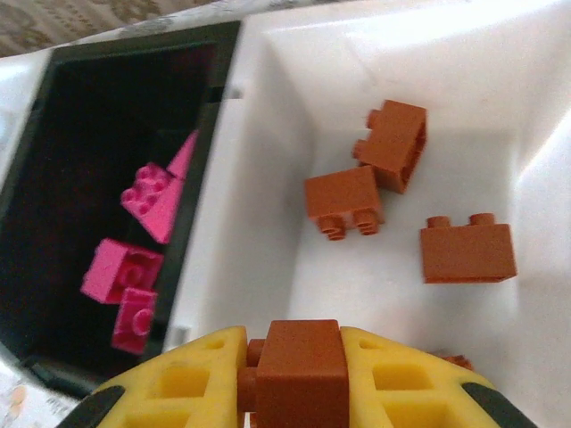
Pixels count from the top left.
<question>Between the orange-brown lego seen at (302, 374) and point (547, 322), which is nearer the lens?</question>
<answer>I'd say the orange-brown lego seen at (302, 374).</answer>
